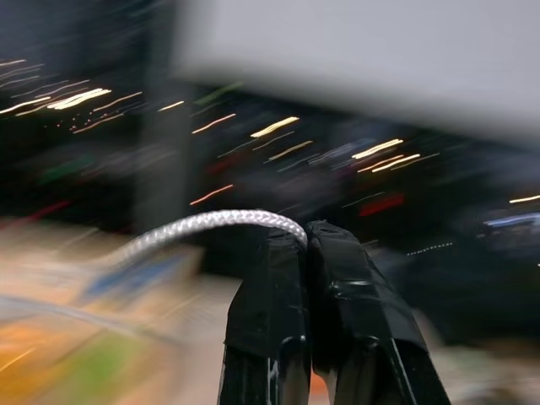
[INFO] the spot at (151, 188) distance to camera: 89.8 cm.
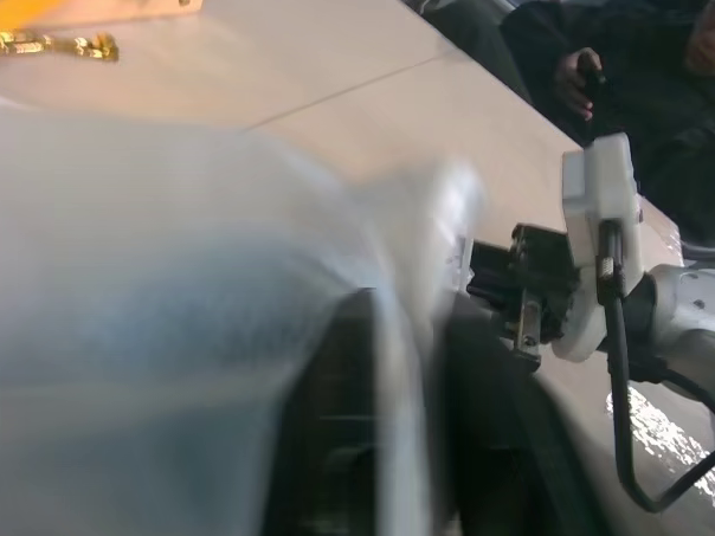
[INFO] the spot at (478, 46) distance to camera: 72.2 cm.
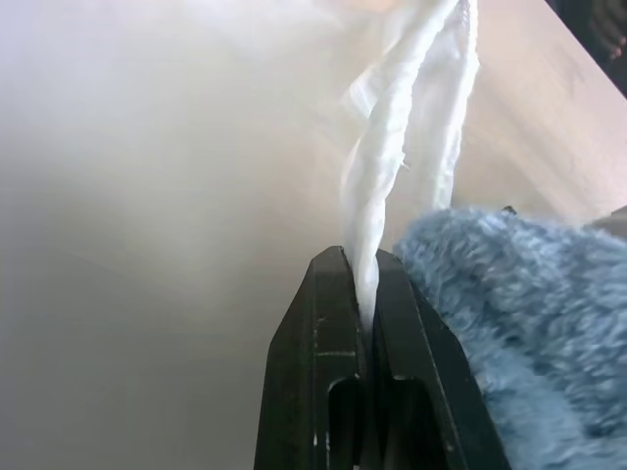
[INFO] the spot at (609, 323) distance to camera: 6.8 cm.
